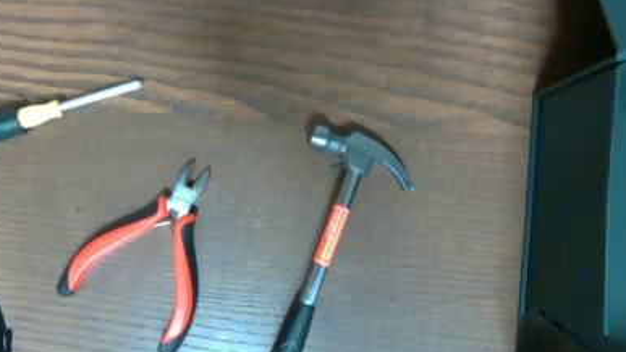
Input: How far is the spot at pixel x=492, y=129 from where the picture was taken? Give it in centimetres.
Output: The camera is 32.9 cm from the spot at pixel x=492, y=129.
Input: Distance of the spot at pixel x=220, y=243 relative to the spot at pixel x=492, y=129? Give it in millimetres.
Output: Approximately 178 mm.
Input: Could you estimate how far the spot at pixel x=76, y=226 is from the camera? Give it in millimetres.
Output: I'd say 307 mm.
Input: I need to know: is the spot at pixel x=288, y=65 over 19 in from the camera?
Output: no
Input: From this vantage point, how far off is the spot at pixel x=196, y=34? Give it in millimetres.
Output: Somewhere near 320 mm.
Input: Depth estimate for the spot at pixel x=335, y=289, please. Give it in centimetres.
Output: Approximately 31.7 cm.
